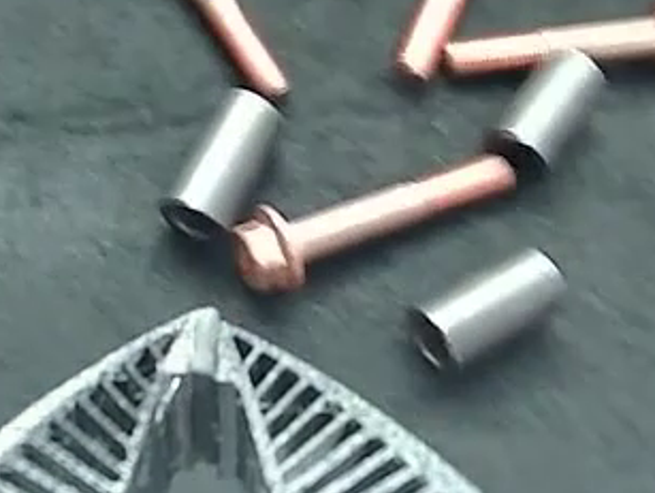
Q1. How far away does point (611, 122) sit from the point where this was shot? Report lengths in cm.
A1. around 26.1 cm

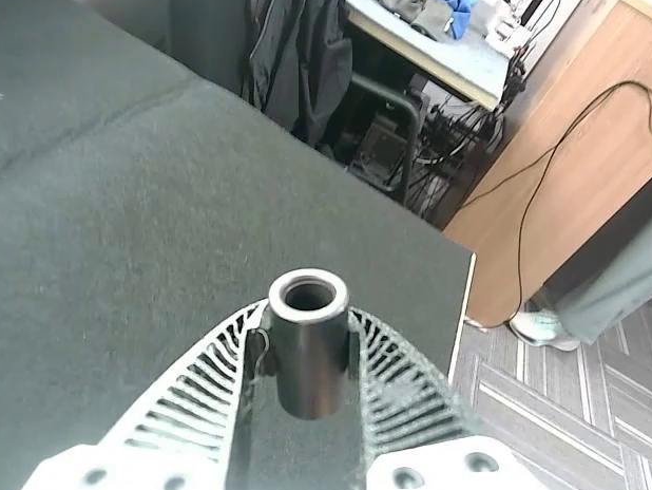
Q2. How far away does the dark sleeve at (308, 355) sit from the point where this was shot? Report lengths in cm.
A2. around 11.7 cm

